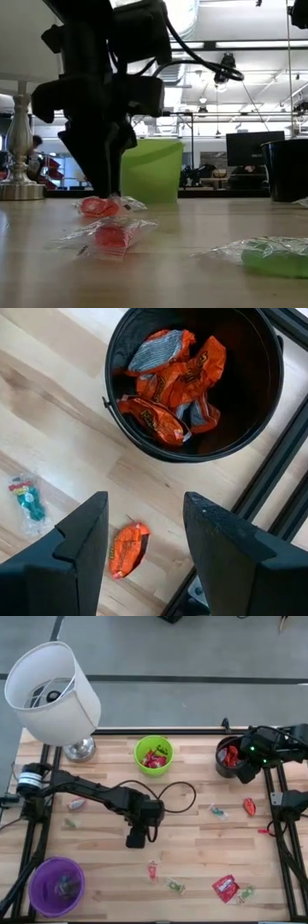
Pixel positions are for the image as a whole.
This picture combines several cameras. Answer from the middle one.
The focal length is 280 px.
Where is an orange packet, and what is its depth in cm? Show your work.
Location: (128, 549)
Edges: (118, 579), (137, 521)
Span in pixels = sqrt((137 - 118)**2 + (579 - 521)**2) = 61 px
Physical span ~ 7.0 cm
Distance from the camera = focal length * physical span / span in pixels = 280 * 7.0 / 61 = 32.1 cm
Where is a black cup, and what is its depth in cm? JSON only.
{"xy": [192, 381], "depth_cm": 28.4}
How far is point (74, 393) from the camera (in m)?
0.331
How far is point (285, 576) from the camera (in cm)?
5.3
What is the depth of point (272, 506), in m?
0.342
